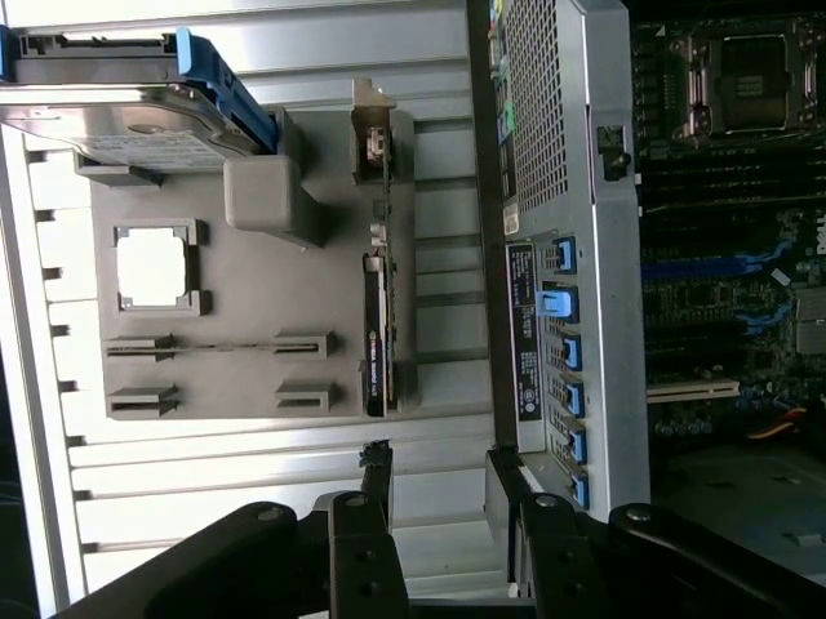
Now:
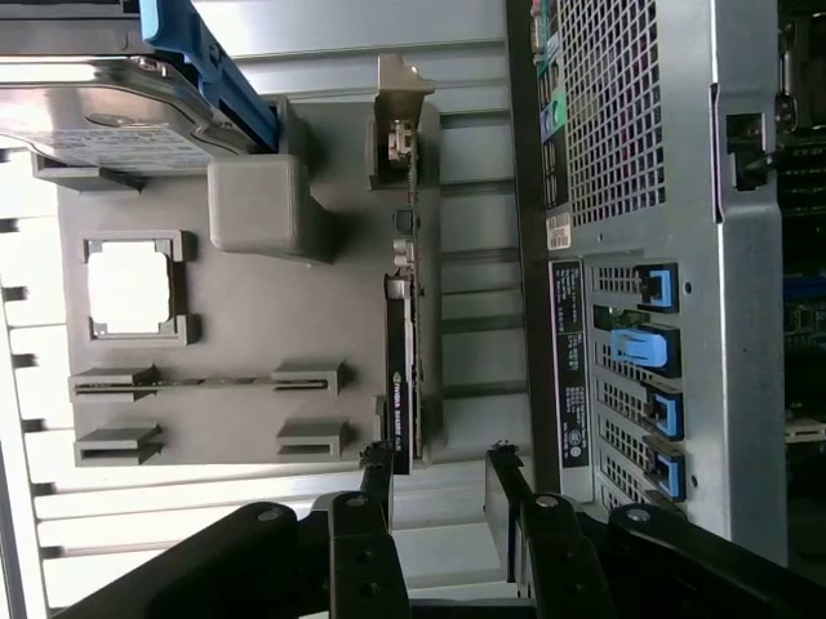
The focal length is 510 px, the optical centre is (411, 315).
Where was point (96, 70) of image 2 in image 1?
[141, 93]
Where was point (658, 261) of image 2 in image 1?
[564, 235]
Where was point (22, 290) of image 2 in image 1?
[59, 271]
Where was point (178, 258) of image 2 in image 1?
[193, 242]
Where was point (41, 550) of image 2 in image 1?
[75, 493]
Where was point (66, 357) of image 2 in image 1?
[97, 327]
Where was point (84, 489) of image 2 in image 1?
[111, 442]
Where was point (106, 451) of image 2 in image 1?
[133, 405]
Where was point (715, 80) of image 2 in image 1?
[588, 102]
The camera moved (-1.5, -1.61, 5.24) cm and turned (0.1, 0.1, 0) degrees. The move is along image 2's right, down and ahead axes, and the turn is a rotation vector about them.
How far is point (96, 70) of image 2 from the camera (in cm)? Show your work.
Match in image 1: (141, 93)
Lens distortion: small
With the camera's turn undone = (141, 93) rotated by (-0.1, -0.1, 0) degrees = (140, 94)
Shift in x = 140 - 96 = 44 px
Pixels from centre = 140 - 411 = -271 px
Depth = (focal length * move right - pixels from centre * move ahead) / shift = (510 * (-1.5) - (-271) * 5.24) / 44 = (-765 - (-1420.04)) / 44 = 655.04 / 44 = 14.9 cm
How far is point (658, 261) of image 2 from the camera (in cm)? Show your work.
Match in image 1: (564, 235)
Lens distortion: small
With the camera's turn undone = (564, 235) rotated by (-0.1, -0.1, 0) degrees = (563, 236)
Shift in x = 563 - 658 = -95 px
Pixels from centre = 563 - 411 = 152 px
Depth = (focal length * move right - pixels from centre * move ahead) / shift = (510 * (-1.5) - 152 * 5.24) / (-95) = (-765 - 796.48) / (-95) = -1561.48 / (-95) = 16.4 cm
